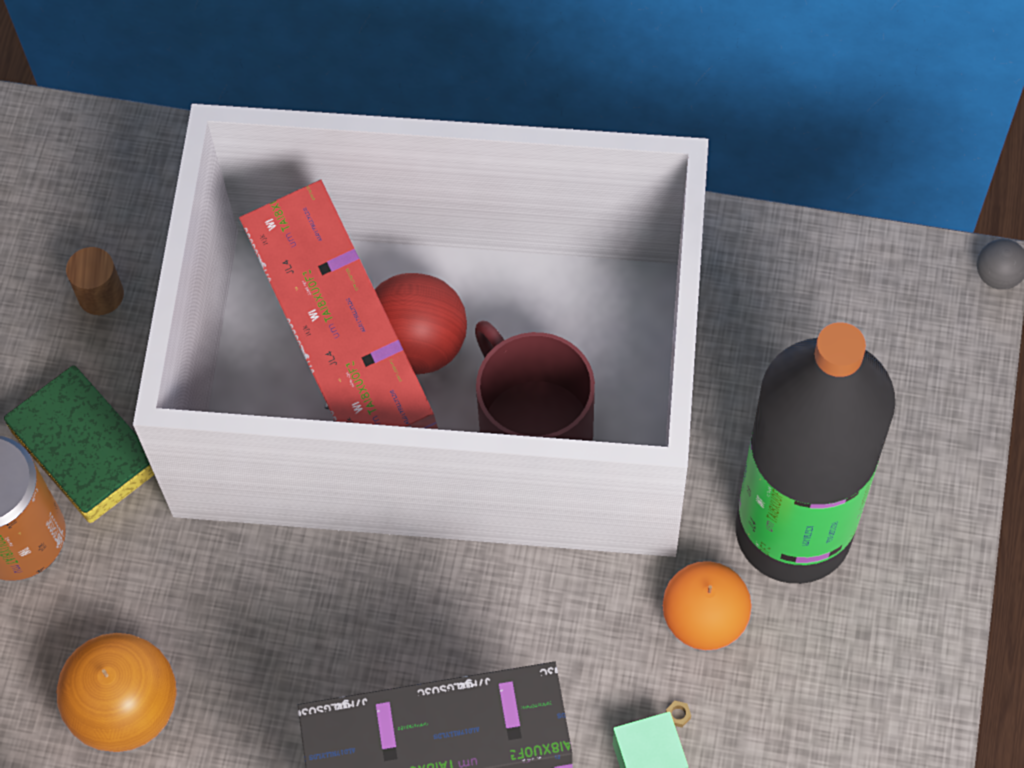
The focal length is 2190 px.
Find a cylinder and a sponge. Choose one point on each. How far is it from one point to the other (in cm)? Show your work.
Cylinder: at (95, 281), depth ≈ 169.0 cm
Sponge: at (81, 443), depth ≈ 165.2 cm
Gap in the image plane ≈ 12.4 cm
Depth gap = 169.0 - 165.2 = 3.8 cm
Straight-line distance = sqrt(gap in the image plane^2 + depth gap^2) = sqrt(12.4^2 + 3.8^2) = 13.0 cm
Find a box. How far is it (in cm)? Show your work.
Location: (336, 312)
Edges: (279, 198), (388, 425)
Size in the image = sqrt((388 - 279)^2 + (425 - 198)^2) = 252 px
Real size ≈ 18.4 cm
Depth = focal length * real size / size in the image = 2190 * 18.4 / 252 = 159.9 cm
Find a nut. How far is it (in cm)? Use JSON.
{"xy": [684, 709], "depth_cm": 157.3}
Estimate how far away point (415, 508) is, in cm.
159.1
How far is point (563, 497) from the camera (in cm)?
154.5
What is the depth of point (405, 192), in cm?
167.1
